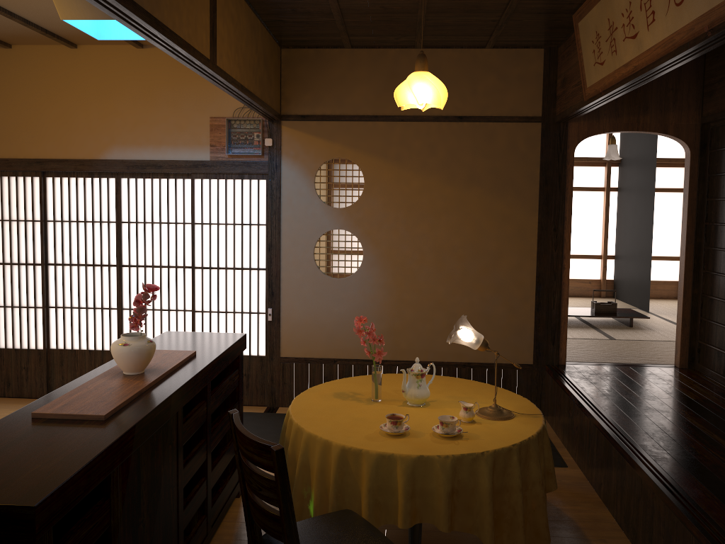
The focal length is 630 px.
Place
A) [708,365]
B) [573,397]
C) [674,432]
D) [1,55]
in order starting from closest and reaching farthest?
[674,432] → [573,397] → [708,365] → [1,55]

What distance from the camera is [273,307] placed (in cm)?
536

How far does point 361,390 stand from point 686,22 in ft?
7.94

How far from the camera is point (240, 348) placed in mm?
3619

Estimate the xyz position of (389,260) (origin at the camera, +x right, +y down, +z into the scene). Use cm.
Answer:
(22, 5, 528)

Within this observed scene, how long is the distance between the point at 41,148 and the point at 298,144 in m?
2.22

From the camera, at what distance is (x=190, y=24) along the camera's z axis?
2.99m

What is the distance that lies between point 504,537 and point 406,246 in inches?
111

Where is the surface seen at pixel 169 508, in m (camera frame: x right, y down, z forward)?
(-0.79, 1.05, 2.58)

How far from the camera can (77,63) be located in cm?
531

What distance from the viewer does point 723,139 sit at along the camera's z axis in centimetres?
483

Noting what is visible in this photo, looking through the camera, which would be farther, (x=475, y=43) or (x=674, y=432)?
(x=475, y=43)

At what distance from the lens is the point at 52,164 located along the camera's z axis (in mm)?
5380

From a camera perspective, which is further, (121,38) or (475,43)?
(475,43)

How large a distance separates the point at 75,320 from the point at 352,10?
5439mm

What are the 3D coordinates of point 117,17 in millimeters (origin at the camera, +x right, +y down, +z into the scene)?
(-934, -900, 2390)

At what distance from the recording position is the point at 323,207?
528cm

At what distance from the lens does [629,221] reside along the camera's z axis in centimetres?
874

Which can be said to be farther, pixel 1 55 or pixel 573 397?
pixel 1 55

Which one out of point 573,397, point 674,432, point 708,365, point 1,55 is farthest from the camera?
point 1,55

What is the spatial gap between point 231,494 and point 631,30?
3.34 m

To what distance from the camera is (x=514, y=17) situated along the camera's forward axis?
430 cm

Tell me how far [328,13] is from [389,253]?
1.97 meters
